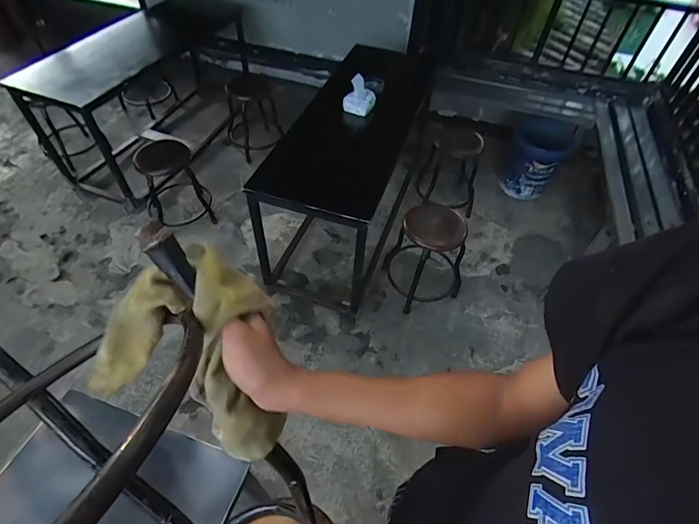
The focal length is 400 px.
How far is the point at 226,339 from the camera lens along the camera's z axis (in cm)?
33.7

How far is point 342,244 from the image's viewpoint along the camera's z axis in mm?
2007

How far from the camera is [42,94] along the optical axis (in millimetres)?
1551

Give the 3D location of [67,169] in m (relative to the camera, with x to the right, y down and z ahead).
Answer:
(-1.466, -0.479, 2.064)

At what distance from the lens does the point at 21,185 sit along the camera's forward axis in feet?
6.883

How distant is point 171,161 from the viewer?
1.797 meters

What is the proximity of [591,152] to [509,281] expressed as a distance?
1.193 meters

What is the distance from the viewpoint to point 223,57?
255.1 cm

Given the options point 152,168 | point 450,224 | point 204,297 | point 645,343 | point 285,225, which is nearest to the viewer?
point 645,343

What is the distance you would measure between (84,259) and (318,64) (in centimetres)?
181.2

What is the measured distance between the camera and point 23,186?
6.885ft

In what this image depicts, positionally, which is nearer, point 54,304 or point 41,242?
point 54,304

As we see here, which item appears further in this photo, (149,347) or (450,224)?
(450,224)

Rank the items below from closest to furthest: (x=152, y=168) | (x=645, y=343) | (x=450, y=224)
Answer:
(x=645, y=343) < (x=450, y=224) < (x=152, y=168)

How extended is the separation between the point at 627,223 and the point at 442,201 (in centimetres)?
88.4

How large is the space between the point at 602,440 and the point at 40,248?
2311 mm

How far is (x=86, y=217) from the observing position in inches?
78.96

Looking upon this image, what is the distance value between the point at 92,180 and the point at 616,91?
300.2 centimetres

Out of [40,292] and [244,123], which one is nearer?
[40,292]

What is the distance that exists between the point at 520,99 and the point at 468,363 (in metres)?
1.480

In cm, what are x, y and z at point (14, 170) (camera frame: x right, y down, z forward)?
(-183.1, -50.0, 216.9)

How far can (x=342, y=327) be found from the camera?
5.596ft

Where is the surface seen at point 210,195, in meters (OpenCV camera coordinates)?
(-0.735, -0.350, 2.100)
